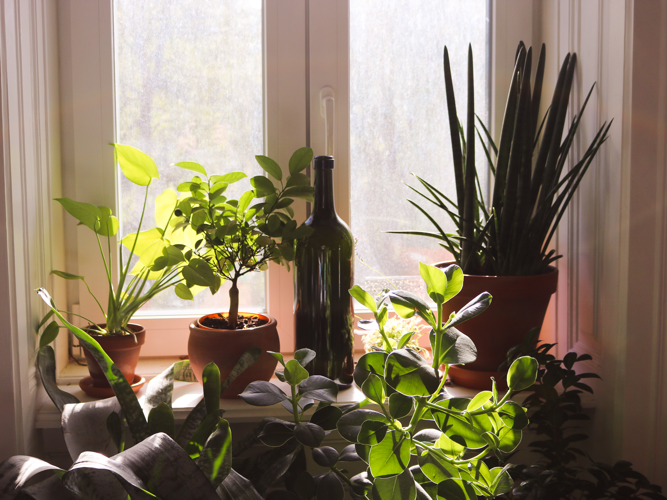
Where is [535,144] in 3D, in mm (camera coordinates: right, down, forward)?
(429, -223, 1071)

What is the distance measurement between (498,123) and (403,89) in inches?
9.9

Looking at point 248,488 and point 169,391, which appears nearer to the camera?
point 248,488

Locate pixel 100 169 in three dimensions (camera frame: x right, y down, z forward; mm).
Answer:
(-532, -184, 1135)

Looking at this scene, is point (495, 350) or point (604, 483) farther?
point (495, 350)

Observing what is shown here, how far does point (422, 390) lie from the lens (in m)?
0.53

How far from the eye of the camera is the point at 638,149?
920 mm

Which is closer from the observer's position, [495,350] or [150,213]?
[495,350]

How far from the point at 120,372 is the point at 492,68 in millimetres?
1064

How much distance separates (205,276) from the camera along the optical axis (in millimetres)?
928

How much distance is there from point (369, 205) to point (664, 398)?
2.37 ft

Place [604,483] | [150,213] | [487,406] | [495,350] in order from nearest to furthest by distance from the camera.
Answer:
[487,406] → [604,483] → [495,350] → [150,213]

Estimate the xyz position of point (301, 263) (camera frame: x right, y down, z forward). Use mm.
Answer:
(-65, 27, 1021)

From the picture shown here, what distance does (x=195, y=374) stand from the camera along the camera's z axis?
100 centimetres

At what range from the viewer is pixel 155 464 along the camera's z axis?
0.54 m

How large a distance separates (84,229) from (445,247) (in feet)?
2.67

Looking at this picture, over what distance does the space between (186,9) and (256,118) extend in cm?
29

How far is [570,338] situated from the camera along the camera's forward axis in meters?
1.11

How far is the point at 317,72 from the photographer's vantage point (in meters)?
1.17

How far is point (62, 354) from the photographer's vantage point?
3.68 ft

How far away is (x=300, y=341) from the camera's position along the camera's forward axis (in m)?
1.03

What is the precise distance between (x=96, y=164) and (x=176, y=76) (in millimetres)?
273

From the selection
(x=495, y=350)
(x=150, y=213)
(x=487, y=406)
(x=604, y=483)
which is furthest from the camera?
(x=150, y=213)
